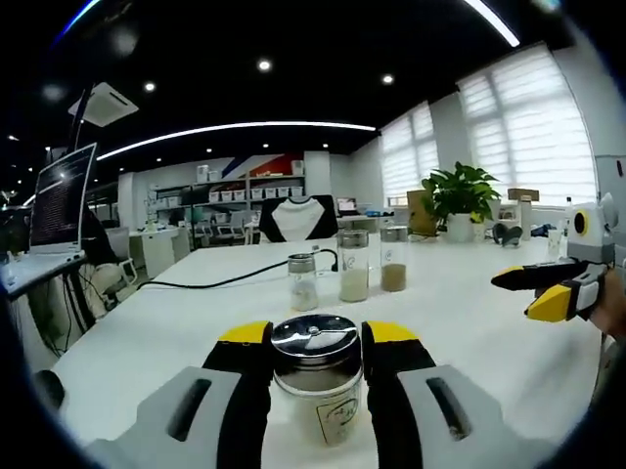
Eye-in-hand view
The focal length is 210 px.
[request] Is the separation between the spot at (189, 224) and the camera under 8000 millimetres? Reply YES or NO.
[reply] YES
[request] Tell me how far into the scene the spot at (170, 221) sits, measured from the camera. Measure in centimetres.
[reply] 424.2
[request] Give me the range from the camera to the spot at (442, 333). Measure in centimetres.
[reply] 21.1
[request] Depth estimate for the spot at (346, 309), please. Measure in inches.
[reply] 12.6
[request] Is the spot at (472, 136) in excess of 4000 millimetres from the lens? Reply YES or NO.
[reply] NO
